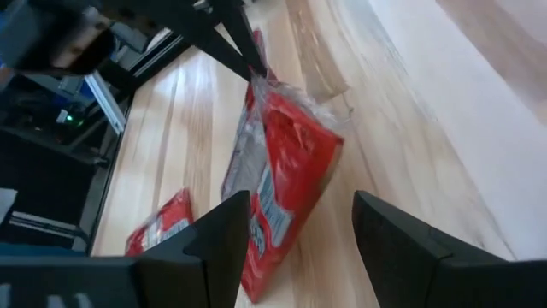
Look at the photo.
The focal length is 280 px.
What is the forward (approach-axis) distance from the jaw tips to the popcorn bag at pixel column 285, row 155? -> 1.0 cm
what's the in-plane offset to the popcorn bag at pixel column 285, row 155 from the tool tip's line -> 0.7 cm left / 1.6 cm up
